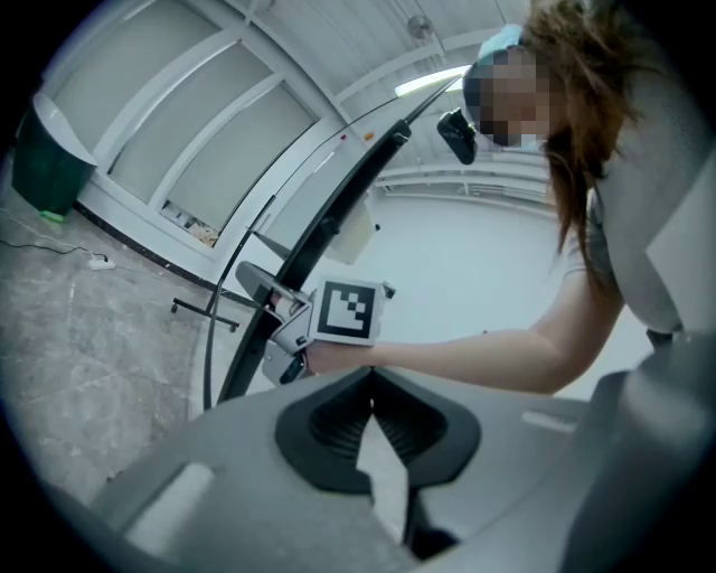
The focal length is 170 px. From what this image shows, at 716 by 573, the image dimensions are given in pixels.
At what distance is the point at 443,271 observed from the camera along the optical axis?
157.8 cm

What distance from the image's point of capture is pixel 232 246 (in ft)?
5.054

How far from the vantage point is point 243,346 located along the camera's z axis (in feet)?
0.621

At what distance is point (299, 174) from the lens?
68.79 inches

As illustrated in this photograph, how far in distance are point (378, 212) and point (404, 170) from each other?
799 millimetres

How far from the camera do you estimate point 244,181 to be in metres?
1.449

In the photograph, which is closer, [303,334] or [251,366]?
[303,334]

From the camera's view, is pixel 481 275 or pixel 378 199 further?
pixel 378 199

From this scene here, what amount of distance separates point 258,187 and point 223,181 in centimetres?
40.3

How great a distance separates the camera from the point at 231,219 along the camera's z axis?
146.4 cm

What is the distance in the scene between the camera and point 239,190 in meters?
1.453

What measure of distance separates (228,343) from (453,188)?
9.505ft

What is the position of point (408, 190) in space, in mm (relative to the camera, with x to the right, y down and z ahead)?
(688, -1451, 2348)

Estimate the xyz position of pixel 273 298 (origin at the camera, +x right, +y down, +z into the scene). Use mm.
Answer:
(-103, 15, 177)

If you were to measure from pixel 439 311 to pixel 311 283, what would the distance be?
1.639 meters

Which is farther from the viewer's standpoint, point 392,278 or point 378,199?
point 378,199

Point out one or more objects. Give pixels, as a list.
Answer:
- stand (207, 312)

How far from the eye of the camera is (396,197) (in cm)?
246.2
